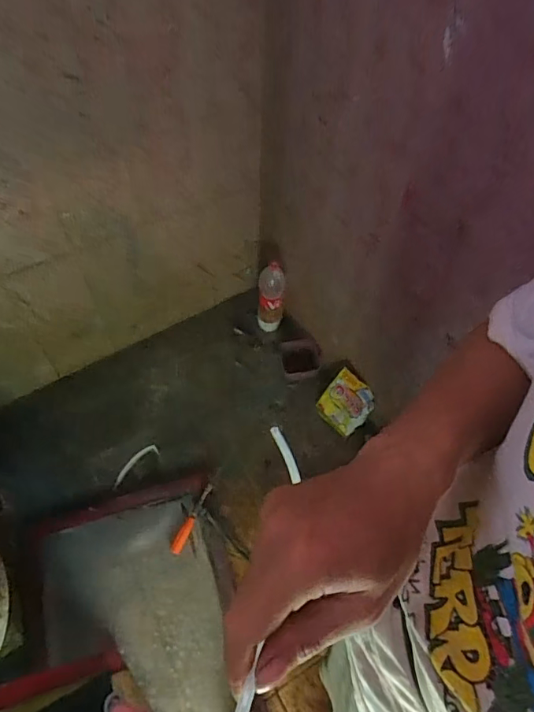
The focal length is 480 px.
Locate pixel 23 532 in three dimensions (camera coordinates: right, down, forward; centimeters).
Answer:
(-64.3, 46.5, 125.5)

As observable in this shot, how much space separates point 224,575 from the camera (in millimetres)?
1279

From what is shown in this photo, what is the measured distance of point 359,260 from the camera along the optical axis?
1039 millimetres

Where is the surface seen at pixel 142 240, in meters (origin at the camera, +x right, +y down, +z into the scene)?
(-0.353, -0.326, 1.343)

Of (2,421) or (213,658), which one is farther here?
(2,421)

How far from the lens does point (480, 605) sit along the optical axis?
0.321 meters

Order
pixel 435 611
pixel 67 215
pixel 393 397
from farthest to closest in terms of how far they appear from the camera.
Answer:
pixel 393 397 → pixel 67 215 → pixel 435 611

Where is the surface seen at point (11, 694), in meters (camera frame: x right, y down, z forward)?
(-0.471, 0.623, 0.876)

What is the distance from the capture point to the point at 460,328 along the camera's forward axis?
939 millimetres

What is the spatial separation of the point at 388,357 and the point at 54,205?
90.9cm

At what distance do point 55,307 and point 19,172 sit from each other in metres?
0.446

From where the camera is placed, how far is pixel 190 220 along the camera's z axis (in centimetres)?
133.8

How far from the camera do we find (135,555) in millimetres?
1284

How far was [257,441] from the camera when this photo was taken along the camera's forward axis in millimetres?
1514

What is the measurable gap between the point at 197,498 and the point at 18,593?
0.493 m

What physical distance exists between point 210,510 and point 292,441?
354 mm

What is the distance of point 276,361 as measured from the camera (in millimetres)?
1635

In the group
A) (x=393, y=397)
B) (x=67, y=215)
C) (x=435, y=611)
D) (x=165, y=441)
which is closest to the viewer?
(x=435, y=611)

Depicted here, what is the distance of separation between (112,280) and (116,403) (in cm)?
38.9

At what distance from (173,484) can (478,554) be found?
45.46 inches

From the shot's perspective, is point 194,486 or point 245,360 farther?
point 245,360

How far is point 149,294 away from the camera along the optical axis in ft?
5.044
